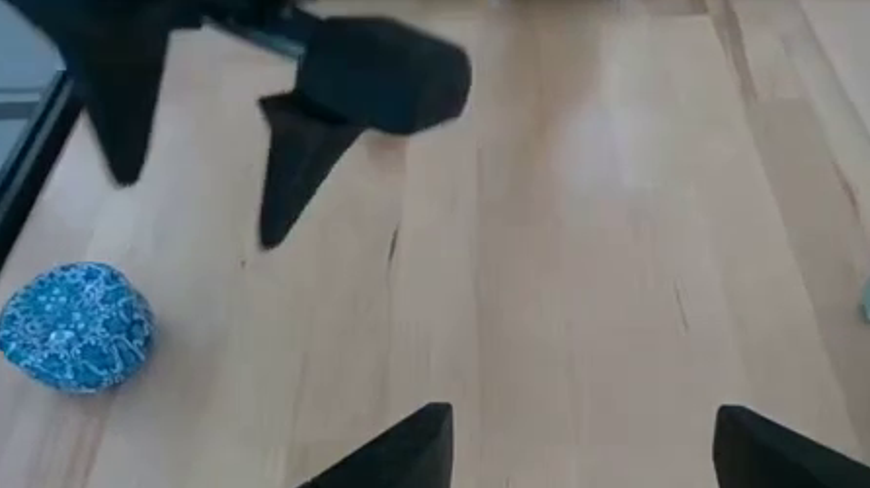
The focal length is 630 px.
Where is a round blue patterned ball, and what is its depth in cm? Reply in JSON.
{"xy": [73, 334], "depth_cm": 29.7}
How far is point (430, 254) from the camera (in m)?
0.375
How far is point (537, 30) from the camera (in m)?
0.496
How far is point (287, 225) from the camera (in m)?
0.263
